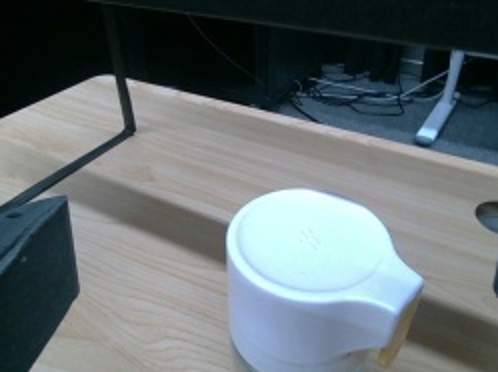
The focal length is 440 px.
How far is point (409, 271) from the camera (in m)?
0.140
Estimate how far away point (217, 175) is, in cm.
42.0
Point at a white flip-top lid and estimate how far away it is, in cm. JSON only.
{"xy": [311, 277], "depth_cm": 13.9}
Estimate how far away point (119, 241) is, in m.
0.343
